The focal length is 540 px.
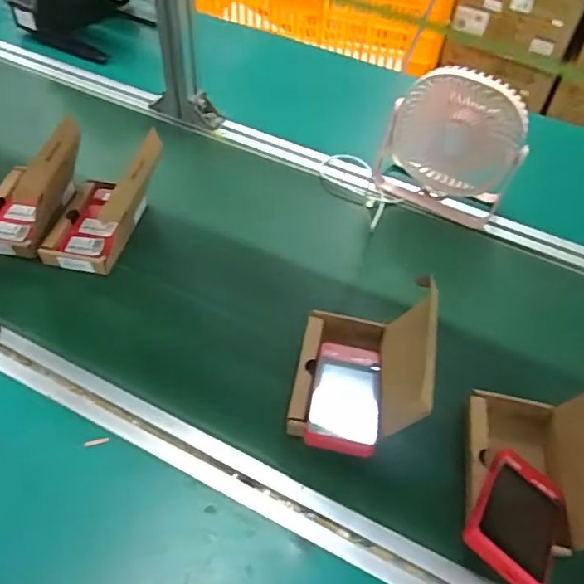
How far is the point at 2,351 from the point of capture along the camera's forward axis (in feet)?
1.866

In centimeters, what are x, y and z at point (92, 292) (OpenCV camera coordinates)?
(-23.3, 0.0, 63.2)

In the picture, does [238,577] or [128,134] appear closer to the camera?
[238,577]

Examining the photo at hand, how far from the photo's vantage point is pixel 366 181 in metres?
0.776

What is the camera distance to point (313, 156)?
2.662ft

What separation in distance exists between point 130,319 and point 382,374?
11.30 inches

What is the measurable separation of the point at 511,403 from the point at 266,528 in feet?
0.876

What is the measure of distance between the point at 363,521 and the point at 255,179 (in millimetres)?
471

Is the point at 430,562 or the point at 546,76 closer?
the point at 430,562

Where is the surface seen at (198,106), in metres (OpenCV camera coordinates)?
(-0.143, -0.285, 0.831)

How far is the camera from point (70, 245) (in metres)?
0.636

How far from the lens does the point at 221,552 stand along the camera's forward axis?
447mm

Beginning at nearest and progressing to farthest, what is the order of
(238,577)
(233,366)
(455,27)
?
(238,577) < (233,366) < (455,27)

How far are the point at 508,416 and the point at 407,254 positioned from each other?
24.2cm

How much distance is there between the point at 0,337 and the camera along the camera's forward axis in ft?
1.868

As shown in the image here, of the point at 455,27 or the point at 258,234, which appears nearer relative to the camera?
the point at 258,234

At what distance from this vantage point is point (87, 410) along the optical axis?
0.519 meters

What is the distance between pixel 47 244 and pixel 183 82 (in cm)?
34.9

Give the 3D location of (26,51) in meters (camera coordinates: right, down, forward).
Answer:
(-0.476, -0.433, 0.972)

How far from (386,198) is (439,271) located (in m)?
0.136

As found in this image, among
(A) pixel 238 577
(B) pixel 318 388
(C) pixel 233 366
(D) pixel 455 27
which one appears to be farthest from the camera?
(D) pixel 455 27

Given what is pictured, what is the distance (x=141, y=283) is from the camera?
0.644m

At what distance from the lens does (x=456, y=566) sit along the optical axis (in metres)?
0.456
